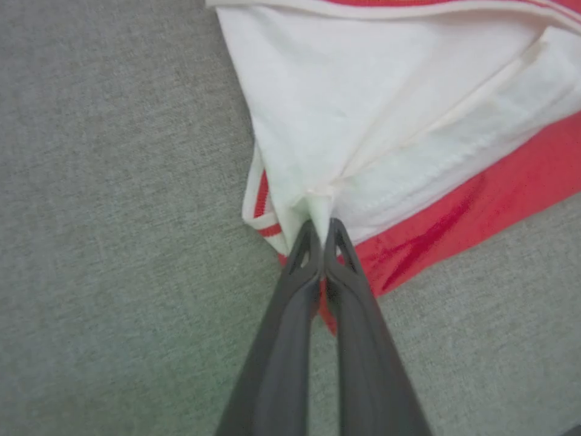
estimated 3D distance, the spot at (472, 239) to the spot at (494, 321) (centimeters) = 3
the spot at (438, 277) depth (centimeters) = 11
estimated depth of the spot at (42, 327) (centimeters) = 11
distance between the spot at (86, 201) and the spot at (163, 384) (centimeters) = 7
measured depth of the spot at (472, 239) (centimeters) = 11
